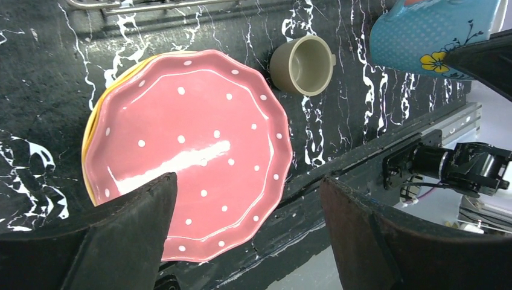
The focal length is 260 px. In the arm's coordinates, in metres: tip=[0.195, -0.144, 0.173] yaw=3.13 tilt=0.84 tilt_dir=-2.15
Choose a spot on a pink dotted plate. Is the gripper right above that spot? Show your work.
Pink dotted plate: pixel (187, 151)
Going straight down, the gripper lands at: (186, 145)
Offset right in the picture ≈ 0.000 m
Offset up in the picture ≈ -0.006 m
Picture right, in the arm's axes = (cos(yaw), sin(yaw)) = (cos(3.13), sin(3.13)) = (-1.000, 0.012)
Picture up, in the arm's axes = (-sin(yaw), cos(yaw)) = (-0.012, -1.000)
Move = offset right · picture right + offset up · picture up = 0.000 · (-1.000, 0.012) + (-0.006) · (-0.012, -1.000) = (0.000, 0.006) m
New position = tip + move = (0.195, -0.144) + (0.000, 0.006) = (0.195, -0.138) m
Length of the move = √(0.000² + 0.006²) = 0.006 m
Lined up (within 0.02 m)? 0.006 < 0.02, so yes
